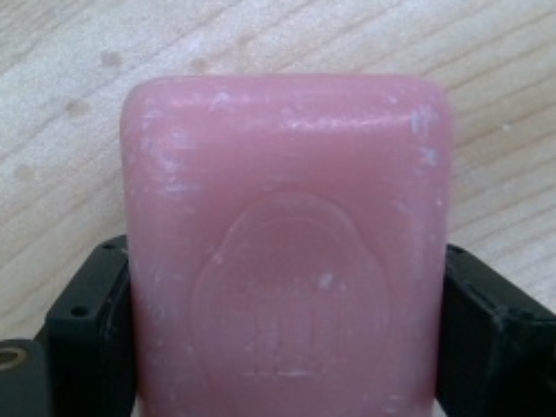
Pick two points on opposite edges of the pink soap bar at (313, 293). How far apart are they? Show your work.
True size ≈ 4.5 cm
Edges: (134, 293), (439, 293)
Size in the image = 439 - 134 = 305 px
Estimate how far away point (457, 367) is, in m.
0.073
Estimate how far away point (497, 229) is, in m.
0.102
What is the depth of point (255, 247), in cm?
6.6
